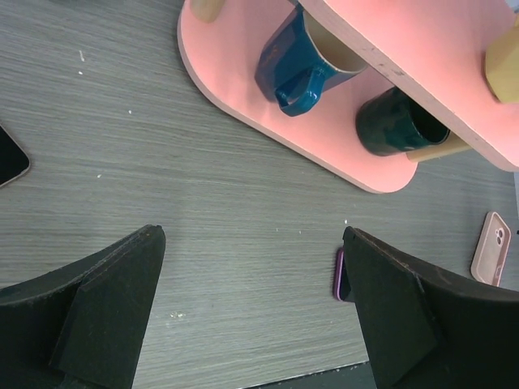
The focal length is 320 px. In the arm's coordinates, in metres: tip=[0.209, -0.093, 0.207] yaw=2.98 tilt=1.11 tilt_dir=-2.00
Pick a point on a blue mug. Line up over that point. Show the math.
Blue mug: at (305, 61)
Going straight down, the gripper lands at: (160, 243)
Gap right in the image ~ 0.089 m
Gap up in the image ~ 0.156 m
Image right, in the arm's axes = (cos(yaw), sin(yaw)) = (cos(2.98), sin(2.98)) = (-0.987, 0.161)
Image up, in the arm's axes = (-sin(yaw), cos(yaw)) = (-0.161, -0.987)
Move = gap right * image right + gap up * image up = 0.089 * (-0.987, 0.161) + 0.156 * (-0.161, -0.987) = (-0.113, -0.140) m
New position = tip + move = (0.209, -0.093) + (-0.113, -0.140) = (0.096, -0.233) m
Length of the move = sqrt((-0.113)**2 + (-0.140)**2) = 0.180 m
Lined up before the move (within 0.02 m)? 0.180 >= 0.02, so no
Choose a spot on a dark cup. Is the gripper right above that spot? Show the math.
Dark cup: at (393, 125)
Going straight down, the gripper lands at: (160, 243)
Gap right in the image ~ 0.246 m
Gap up in the image ~ 0.141 m
Image right, in the arm's axes = (cos(yaw), sin(yaw)) = (cos(2.98), sin(2.98)) = (-0.987, 0.161)
Image up, in the arm's axes = (-sin(yaw), cos(yaw)) = (-0.161, -0.987)
Move = gap right * image right + gap up * image up = 0.246 * (-0.987, 0.161) + 0.141 * (-0.161, -0.987) = (-0.266, -0.100) m
New position = tip + move = (0.209, -0.093) + (-0.266, -0.100) = (-0.057, -0.193) m
Length of the move = sqrt((-0.266)**2 + (-0.100)**2) = 0.284 m
Lined up (within 0.02 m)? 0.284 >= 0.02, so no
